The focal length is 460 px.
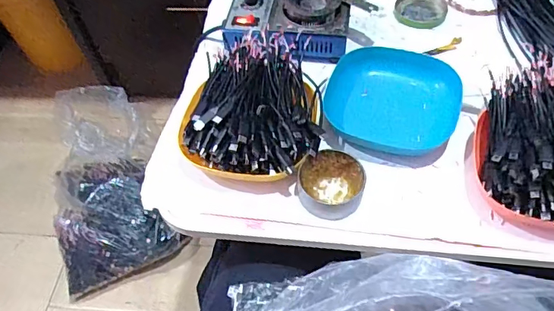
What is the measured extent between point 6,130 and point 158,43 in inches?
19.42

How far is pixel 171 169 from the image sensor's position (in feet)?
1.574

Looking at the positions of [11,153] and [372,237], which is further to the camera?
[11,153]

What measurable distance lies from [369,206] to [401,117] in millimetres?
116

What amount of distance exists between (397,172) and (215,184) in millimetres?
185

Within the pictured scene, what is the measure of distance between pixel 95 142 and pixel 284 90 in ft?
1.643

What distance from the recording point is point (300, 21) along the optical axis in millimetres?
550

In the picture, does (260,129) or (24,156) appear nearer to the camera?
(260,129)

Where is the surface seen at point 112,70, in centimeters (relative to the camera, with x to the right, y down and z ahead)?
(-41.8, -21.5, 117.5)

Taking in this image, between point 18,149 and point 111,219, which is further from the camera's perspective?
point 18,149

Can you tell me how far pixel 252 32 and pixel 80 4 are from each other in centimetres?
67.6

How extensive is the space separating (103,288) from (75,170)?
0.263 metres

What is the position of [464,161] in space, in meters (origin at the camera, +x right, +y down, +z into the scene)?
(0.190, 0.006, 0.469)

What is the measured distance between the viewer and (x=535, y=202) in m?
0.390

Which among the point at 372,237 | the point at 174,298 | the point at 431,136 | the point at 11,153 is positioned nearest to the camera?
the point at 372,237

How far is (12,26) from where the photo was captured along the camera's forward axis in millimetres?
1274

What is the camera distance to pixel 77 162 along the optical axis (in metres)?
1.014

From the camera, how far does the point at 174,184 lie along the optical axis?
0.469 m

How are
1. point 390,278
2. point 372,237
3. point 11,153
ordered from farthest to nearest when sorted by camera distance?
point 11,153 > point 372,237 > point 390,278

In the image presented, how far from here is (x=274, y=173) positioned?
44.7cm

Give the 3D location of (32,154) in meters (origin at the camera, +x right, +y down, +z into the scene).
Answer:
(-0.657, -0.003, 1.239)

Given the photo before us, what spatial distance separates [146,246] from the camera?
0.931m

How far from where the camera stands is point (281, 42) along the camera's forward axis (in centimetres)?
51.6
